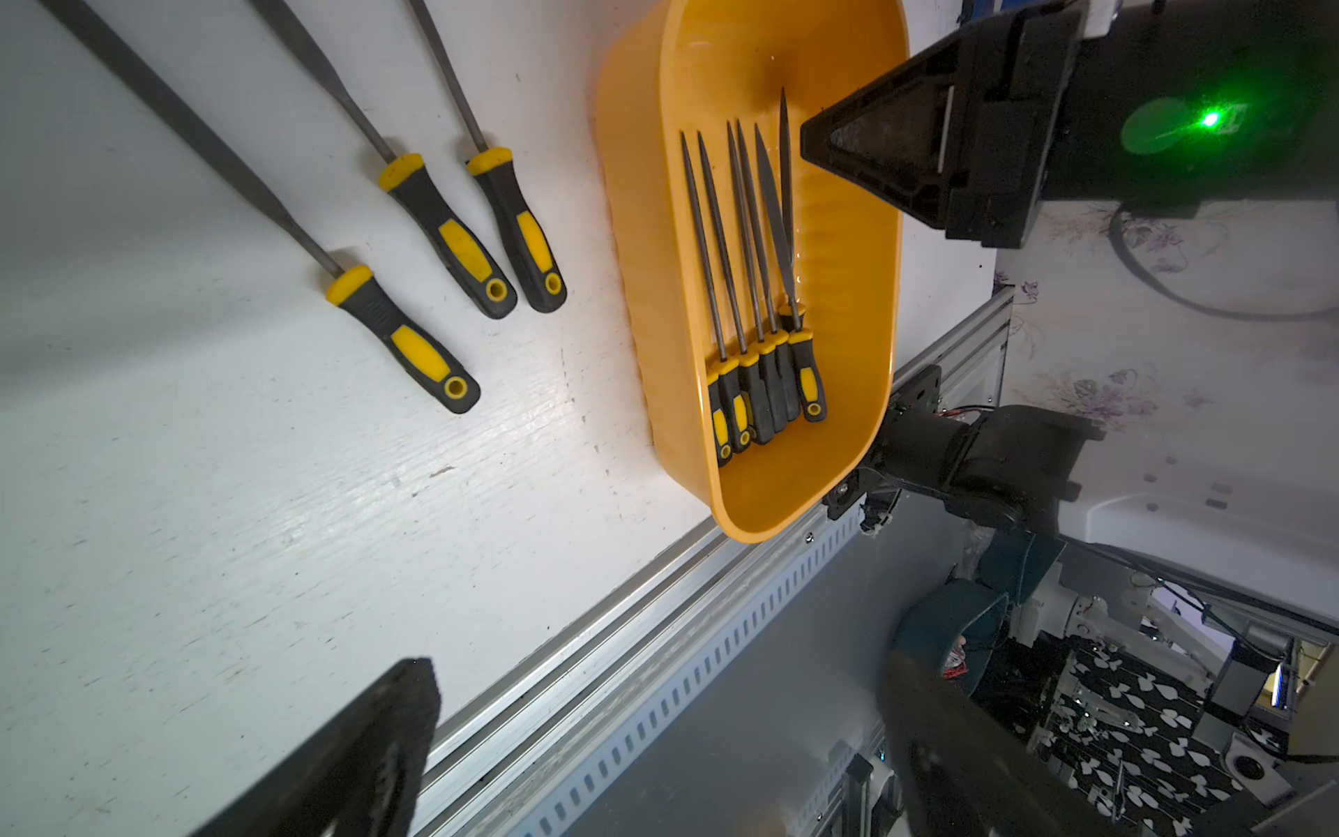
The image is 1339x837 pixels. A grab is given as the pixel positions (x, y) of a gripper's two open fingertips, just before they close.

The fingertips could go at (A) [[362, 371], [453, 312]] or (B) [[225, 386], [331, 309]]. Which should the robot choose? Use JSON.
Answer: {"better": "A", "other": "finger_hits_object"}

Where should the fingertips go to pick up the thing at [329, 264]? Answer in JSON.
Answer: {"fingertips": [[337, 350], [417, 278]]}

